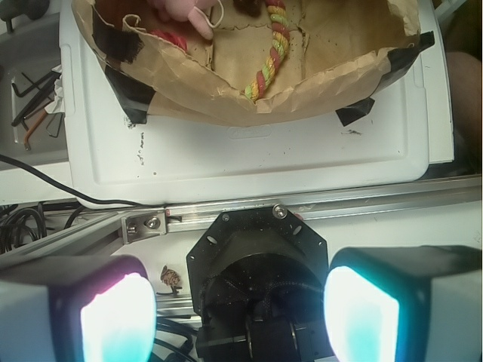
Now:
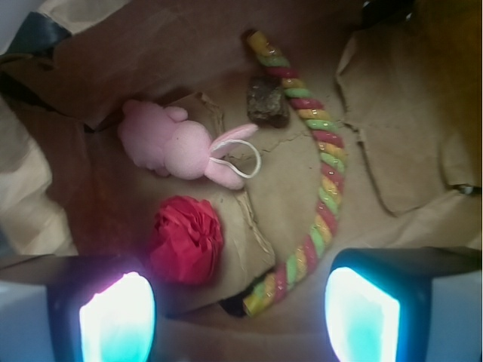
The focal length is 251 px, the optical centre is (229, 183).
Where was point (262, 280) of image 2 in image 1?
hidden
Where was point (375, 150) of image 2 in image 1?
[312, 52]
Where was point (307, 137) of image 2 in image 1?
[269, 29]
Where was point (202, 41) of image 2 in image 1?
out of view
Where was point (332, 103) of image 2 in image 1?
[295, 12]
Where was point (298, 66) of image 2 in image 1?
out of view
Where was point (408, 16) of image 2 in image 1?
out of view
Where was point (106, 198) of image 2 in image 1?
[120, 21]
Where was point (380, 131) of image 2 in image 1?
[322, 42]
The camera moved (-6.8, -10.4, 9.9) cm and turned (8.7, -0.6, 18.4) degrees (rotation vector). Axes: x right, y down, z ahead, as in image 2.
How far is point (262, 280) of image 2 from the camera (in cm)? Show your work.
In image 1: hidden, so can't triangulate
Estimated depth ≈ 18.1 cm
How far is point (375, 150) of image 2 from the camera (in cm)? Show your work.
In image 1: (312, 52)
Lens distortion: small
With the camera's turn undone = (312, 52) rotated by (-8.7, 0.6, -18.4) degrees = (272, 78)
Parallax in x = 272 - 375 = -103 px
Pixels from centre = 272 - 229 = 43 px
Depth = (focal length × move right - pixels from centre × move ahead) / parallax = (251 × (-6.8) - 43 × 9.9) / (-103) = (-1706.8 - 425.7) / (-103) = -2132.5 / (-103) = 20.7 cm
